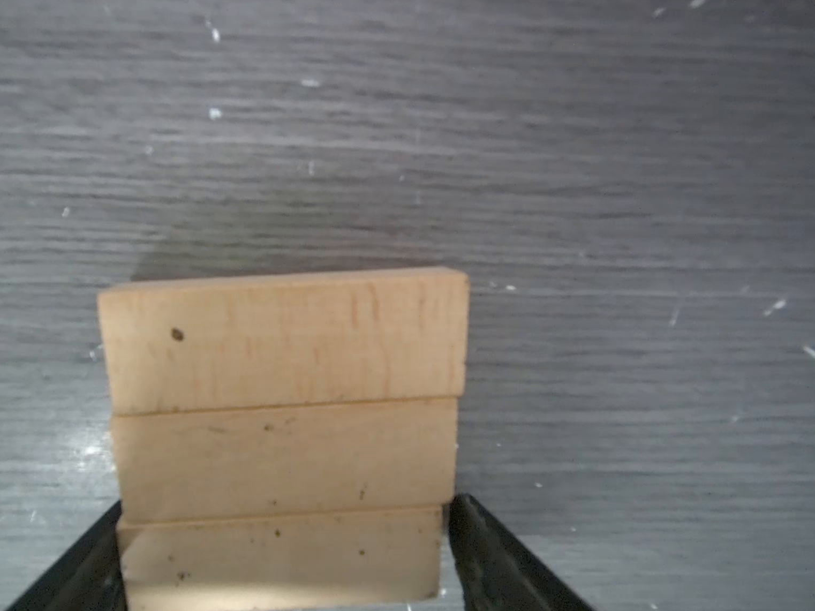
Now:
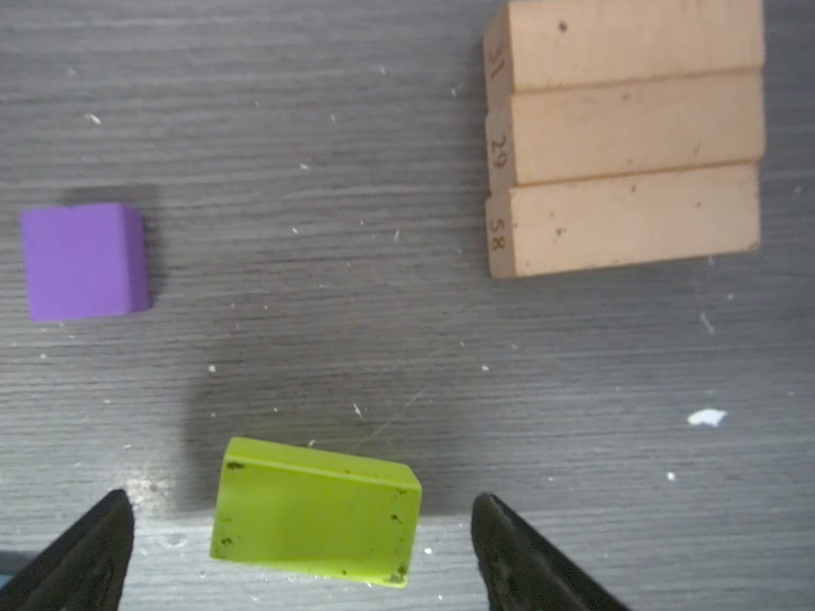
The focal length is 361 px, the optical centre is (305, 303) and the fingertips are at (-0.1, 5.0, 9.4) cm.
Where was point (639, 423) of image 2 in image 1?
out of view
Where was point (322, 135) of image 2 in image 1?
out of view
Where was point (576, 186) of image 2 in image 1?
[203, 527]
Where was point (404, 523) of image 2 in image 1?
out of view
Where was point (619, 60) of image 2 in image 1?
[260, 381]
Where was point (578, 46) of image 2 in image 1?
[200, 360]
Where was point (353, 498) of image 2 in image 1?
out of view
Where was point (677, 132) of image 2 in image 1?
[338, 470]
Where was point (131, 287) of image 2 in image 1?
out of view
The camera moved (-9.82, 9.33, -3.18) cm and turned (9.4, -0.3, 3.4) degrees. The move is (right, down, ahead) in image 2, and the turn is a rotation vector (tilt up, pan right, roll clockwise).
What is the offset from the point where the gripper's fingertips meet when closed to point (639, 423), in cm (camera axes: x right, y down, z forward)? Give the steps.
In image 1: out of view, so can't triangulate
Depth: about 12.2 cm
Right of the camera: about 11.4 cm
Down from the camera: about 3.8 cm
From the fingertips = (right, down, depth) - fingertips = (11.4, 3.8, 12.2) - (-0.1, 5.0, 9.4) = (11.5, -1.2, 2.8) cm
Between the fingers? no
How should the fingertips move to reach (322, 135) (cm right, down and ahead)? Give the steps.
In image 1: out of view, so can't triangulate
Depth: about 11.6 cm
Right of the camera: about 0.5 cm
Down from the camera: about -5.1 cm
From the fingertips = (right, down, depth) - fingertips = (0.5, -5.1, 11.6) - (-0.1, 5.0, 9.4) = (0.6, -10.1, 2.2) cm
Between the fingers? no
